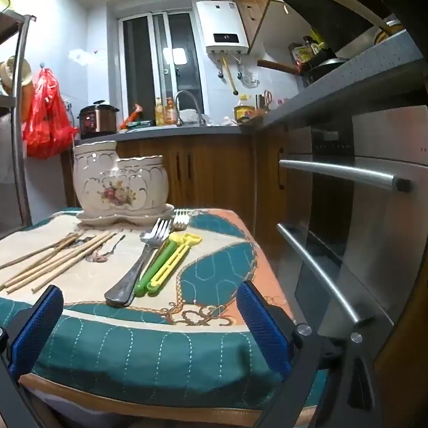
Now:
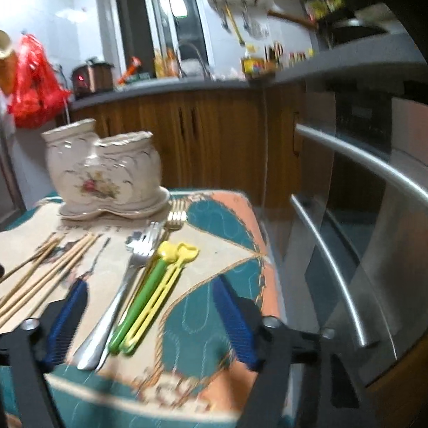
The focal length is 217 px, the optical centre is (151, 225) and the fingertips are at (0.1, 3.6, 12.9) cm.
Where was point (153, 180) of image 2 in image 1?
[161, 194]
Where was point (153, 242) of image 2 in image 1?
[165, 231]
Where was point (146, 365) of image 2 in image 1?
[170, 300]
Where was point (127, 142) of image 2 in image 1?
[144, 158]
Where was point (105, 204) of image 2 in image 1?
[121, 211]
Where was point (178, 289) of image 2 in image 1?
[188, 258]
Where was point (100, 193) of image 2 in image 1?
[117, 200]
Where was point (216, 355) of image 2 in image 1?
[228, 291]
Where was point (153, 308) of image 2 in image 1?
[170, 265]
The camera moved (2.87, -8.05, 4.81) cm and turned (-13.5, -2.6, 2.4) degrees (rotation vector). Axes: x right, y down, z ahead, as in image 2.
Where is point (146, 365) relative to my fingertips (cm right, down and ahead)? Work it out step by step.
Same point in image 1: (170, 300)
Lens distortion: too large to triangulate
Depth ≈ 13.1 cm
Right of the camera ≈ -0.3 cm
Down from the camera ≈ 9.9 cm
From the fingertips = (right, down, depth) - fingertips = (-0.3, 9.9, 13.1) - (0.1, 3.6, 12.9) = (-0.4, 6.3, 0.2) cm
Between the fingers? no
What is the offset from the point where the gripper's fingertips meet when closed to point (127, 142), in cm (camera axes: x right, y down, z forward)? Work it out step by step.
Same point in image 1: (144, 158)
Lens distortion: small
Corrected for the turn = (144, 158) rotated by (13.5, 2.6, -2.4) degrees = (149, 97)
Parallax in y = 97 - 142 = -45 px
Pixels from centre = 97 - 225 = -128 px
Depth = (focal length · move down - pixels from centre · move ahead) / parallax = (217 · (-8.05) - (-128) · 4.81) / (-45) = (-1746.85 - (-615.68)) / (-45) = -1131.17 / (-45) = 25.1 cm
Right of the camera ≈ -2.8 cm
Down from the camera ≈ -10.1 cm
From the fingertips = (right, down, depth) - fingertips = (-2.8, -10.1, 25.1) - (0.1, 3.6, 12.9) = (-2.9, -13.7, 12.2) cm
Between the fingers? no
